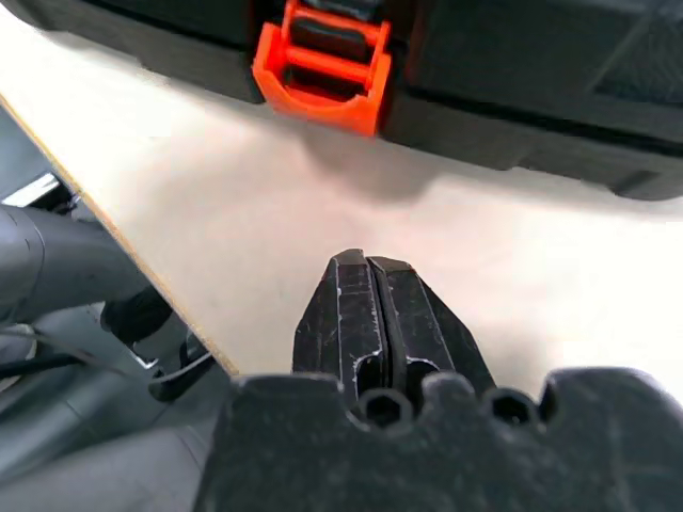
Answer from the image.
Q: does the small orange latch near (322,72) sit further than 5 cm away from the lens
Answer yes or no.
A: Yes.
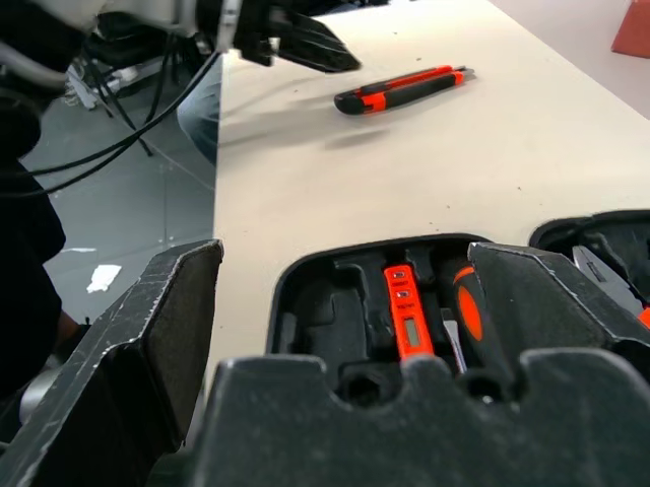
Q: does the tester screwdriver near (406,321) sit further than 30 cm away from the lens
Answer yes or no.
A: No.
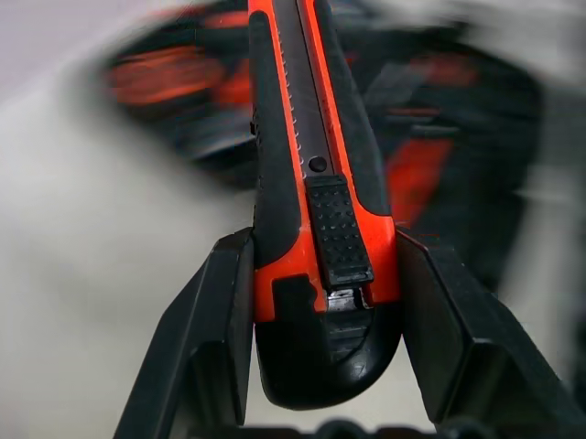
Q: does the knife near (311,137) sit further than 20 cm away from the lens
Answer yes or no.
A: No.
